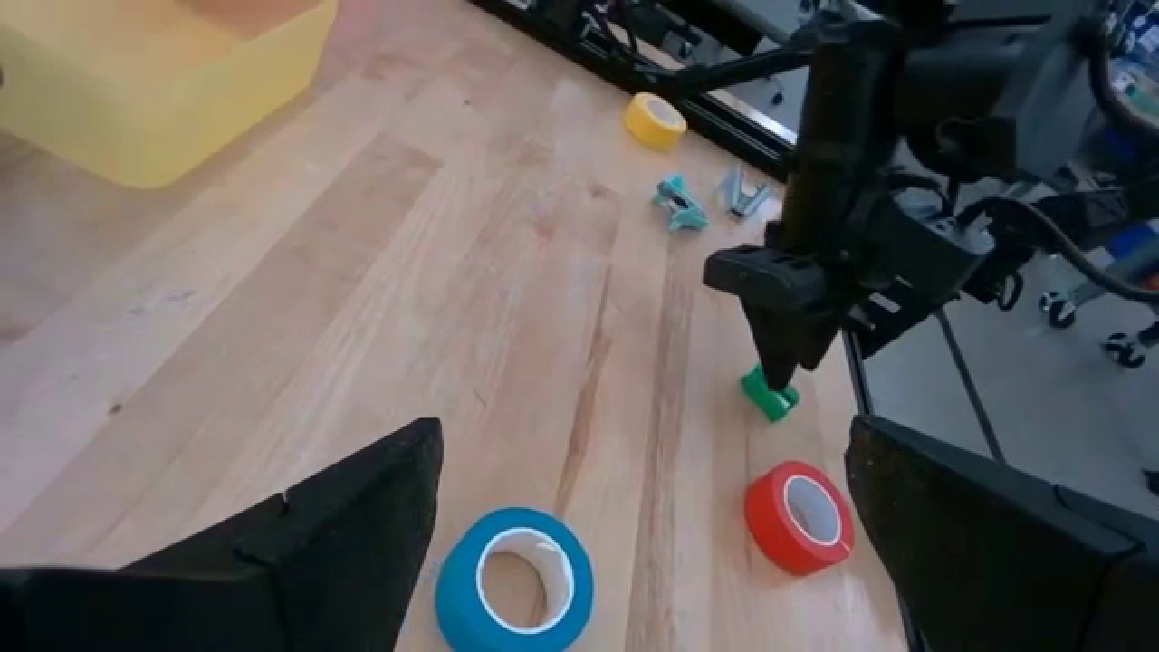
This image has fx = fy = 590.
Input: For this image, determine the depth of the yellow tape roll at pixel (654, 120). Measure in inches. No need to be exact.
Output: 23
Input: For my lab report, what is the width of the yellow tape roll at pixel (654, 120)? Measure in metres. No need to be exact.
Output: 0.06
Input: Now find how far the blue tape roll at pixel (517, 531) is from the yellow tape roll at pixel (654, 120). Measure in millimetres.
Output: 447
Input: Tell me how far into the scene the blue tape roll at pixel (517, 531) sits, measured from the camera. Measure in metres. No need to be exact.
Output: 0.25
